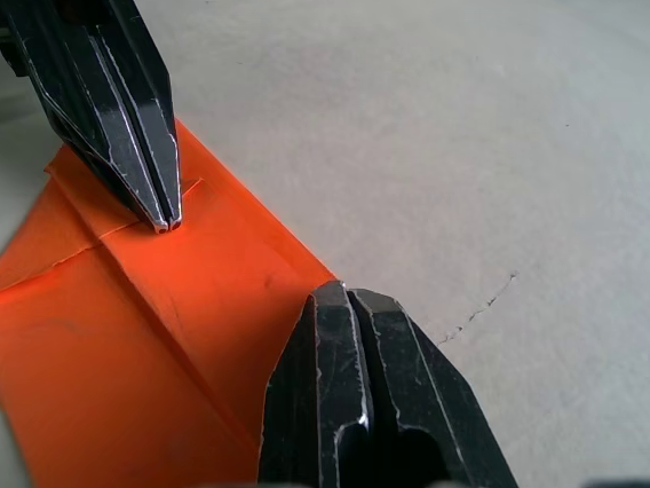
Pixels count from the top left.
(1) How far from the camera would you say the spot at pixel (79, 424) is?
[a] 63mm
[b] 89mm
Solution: [b]
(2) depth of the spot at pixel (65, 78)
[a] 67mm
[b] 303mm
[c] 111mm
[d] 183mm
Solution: [c]
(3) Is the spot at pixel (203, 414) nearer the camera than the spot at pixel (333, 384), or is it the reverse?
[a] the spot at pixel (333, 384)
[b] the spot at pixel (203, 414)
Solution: [a]
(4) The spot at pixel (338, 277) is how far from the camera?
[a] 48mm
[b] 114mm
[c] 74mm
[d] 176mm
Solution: [b]
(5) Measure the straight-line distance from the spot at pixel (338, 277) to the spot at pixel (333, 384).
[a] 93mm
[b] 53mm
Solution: [b]
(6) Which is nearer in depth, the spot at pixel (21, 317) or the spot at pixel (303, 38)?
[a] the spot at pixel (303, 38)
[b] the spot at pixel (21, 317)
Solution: [b]
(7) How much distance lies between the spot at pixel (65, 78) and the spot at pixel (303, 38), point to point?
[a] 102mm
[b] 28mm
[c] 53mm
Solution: [a]
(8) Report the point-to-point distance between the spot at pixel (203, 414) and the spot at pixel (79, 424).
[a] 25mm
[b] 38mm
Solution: [a]
